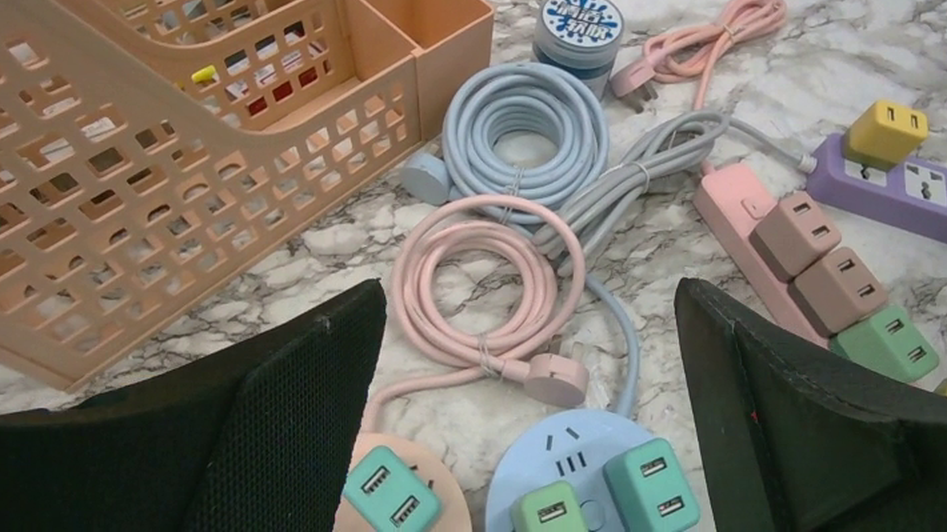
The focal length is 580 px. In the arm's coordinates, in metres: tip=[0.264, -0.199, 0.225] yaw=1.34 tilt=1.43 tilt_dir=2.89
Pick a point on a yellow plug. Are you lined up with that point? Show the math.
Yellow plug: at (884, 135)
Going straight down, the gripper lands at: (483, 447)
Gap right in the picture ≈ 0.270 m
Gap up in the picture ≈ 0.204 m
Picture right, in the arm's axes = (cos(yaw), sin(yaw)) = (cos(1.34), sin(1.34)) = (0.229, 0.973)
Picture up, in the arm's axes = (-sin(yaw), cos(yaw)) = (-0.973, 0.229)
Move = gap right × picture right + gap up × picture up = 0.270 × (0.229, 0.973) + 0.204 × (-0.973, 0.229) = (-0.137, 0.309) m
New position = tip + move = (0.264, -0.199) + (-0.137, 0.309) = (0.127, 0.110) m
Distance to move = √((-0.137)² + 0.309²) = 0.338 m
Lined up (within 0.02 m)? 0.338 ≥ 0.02, so no
